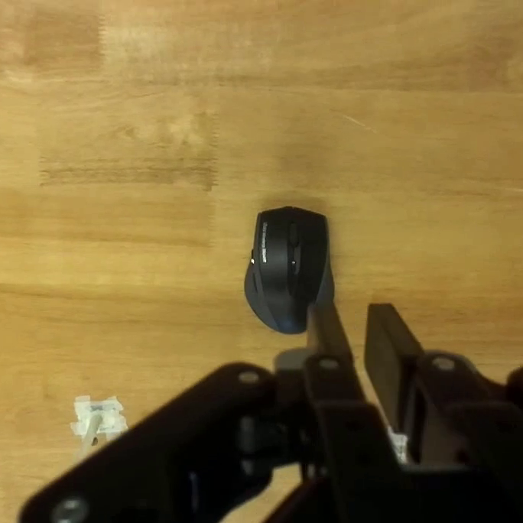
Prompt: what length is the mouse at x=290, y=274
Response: ~10.2 cm

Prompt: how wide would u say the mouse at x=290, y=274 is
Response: ~6.5 cm

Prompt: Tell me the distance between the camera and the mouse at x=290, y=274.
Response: ~41.8 cm

